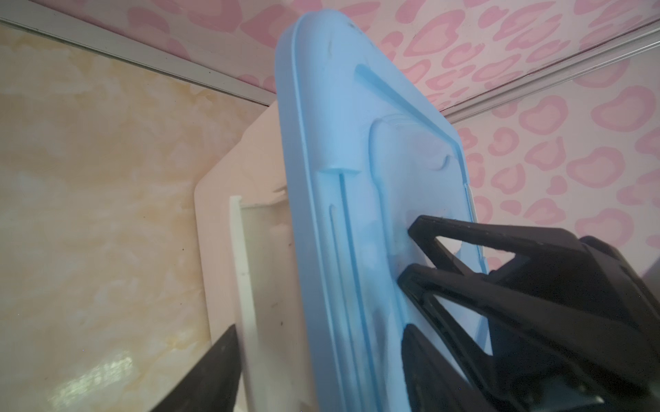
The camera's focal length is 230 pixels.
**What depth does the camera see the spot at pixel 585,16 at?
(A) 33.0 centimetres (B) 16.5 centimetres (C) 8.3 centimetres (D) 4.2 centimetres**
A

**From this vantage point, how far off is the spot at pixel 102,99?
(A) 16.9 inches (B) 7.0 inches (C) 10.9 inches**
B

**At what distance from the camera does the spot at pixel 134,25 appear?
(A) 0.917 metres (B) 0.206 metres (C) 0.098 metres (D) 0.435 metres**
B

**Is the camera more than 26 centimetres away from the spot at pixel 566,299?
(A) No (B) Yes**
A

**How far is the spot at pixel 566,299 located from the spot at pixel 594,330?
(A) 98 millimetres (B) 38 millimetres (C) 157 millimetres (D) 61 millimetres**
B

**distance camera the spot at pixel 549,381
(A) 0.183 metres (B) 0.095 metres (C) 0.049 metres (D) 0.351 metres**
B

